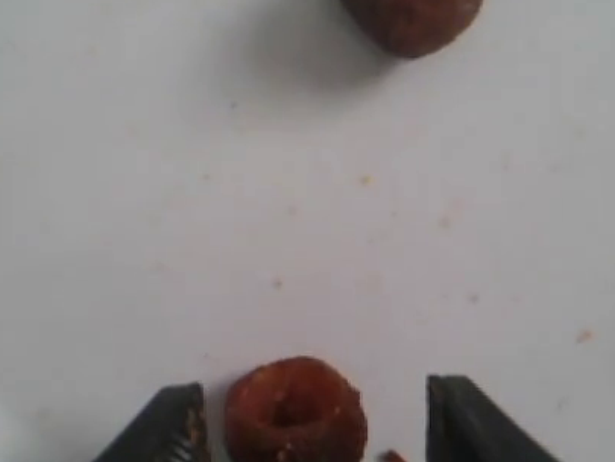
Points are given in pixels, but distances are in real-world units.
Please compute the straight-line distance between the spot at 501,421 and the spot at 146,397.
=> approximately 0.069 m
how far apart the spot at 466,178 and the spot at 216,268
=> approximately 0.049 m
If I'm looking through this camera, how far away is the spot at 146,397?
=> approximately 0.139 m
